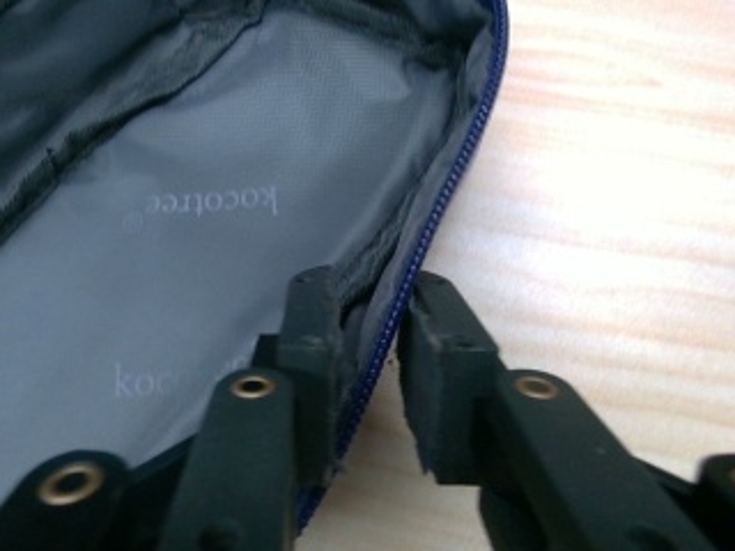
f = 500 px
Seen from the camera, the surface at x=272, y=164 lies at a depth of 5.6 in.
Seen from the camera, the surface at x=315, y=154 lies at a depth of 5.6 in.
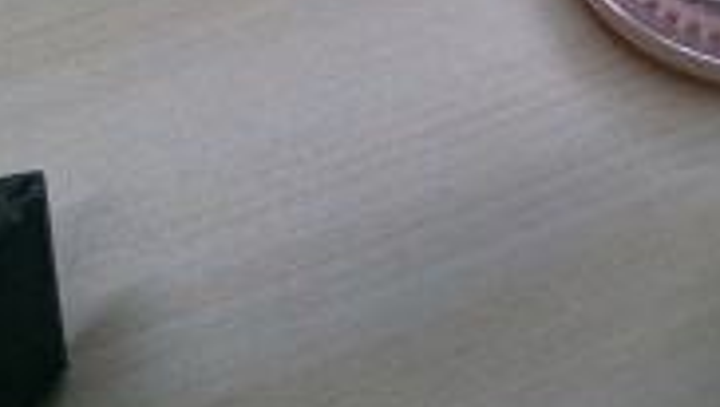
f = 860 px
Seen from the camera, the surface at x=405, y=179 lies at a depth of 4.3 in.
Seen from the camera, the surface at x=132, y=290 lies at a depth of 4.1 in.
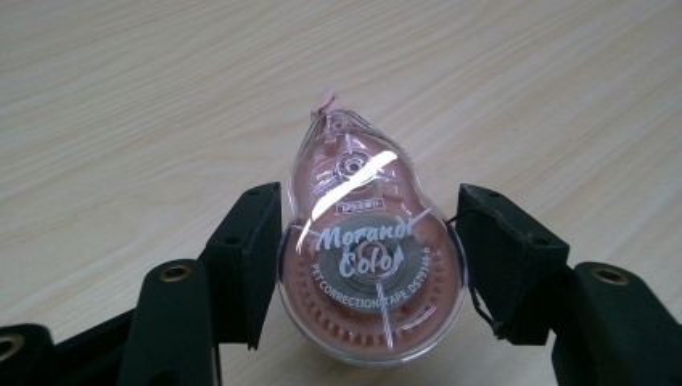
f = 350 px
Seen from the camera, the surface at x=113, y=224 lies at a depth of 6.2 in.
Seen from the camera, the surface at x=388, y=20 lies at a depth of 9.5 in.
